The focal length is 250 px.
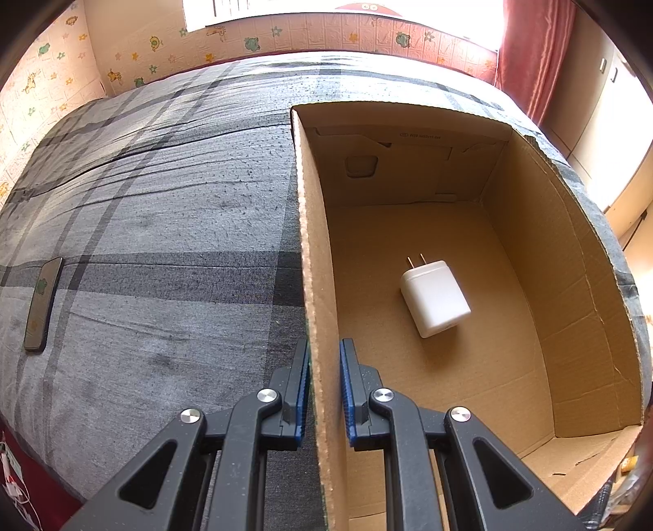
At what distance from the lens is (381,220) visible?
0.239 metres

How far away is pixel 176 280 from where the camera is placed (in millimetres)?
212

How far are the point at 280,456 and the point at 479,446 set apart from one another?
0.138 m

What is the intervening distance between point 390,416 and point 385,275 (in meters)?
0.152

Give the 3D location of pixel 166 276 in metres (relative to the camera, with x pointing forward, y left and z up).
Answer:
(0.214, 0.153, 0.006)

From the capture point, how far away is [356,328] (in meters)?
0.191

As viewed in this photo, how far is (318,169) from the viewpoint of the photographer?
0.208 m

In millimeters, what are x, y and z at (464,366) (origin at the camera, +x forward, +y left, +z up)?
(171, -114, -68)

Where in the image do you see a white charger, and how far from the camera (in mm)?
[434, 297], 173 mm

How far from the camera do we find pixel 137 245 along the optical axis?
0.769 ft

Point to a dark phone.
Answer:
(42, 304)

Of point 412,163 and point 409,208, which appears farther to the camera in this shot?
point 409,208

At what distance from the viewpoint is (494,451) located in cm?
4.7

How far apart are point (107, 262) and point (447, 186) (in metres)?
0.405

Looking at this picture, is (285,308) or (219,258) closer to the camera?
(285,308)

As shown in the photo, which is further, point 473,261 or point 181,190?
point 181,190

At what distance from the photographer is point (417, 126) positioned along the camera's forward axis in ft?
0.571

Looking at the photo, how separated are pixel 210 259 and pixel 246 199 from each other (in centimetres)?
8.3

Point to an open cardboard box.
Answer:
(318, 244)

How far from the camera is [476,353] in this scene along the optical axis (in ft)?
0.574
